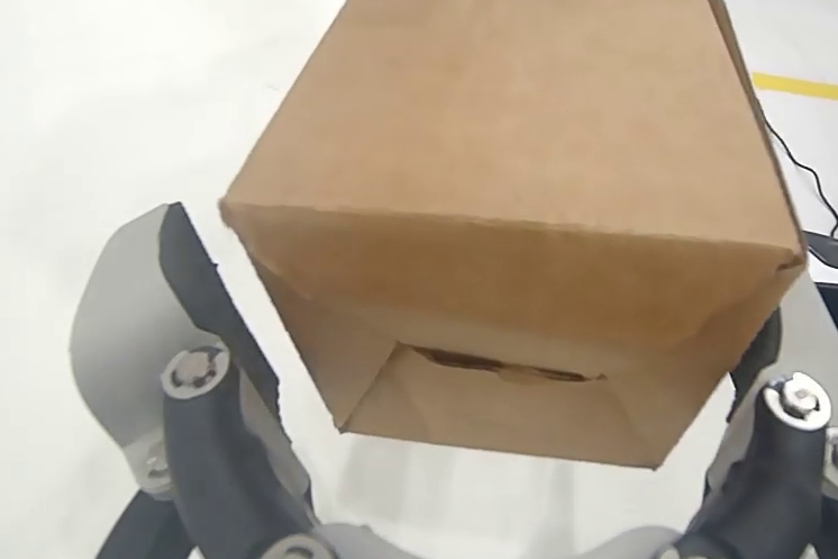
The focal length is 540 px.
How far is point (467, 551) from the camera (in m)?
0.23
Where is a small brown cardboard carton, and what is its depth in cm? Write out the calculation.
Location: (513, 216)
Edge pixels: (228, 193), (801, 238)
Apparent span = sqrt((801 - 228)^2 + (238 - 193)^2) = 575 px
Real span ≈ 8.5 cm
Distance = focal length * real span / apparent span = 540 * 8.5 / 575 = 8.0 cm
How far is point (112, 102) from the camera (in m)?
0.35
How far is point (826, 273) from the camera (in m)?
0.76
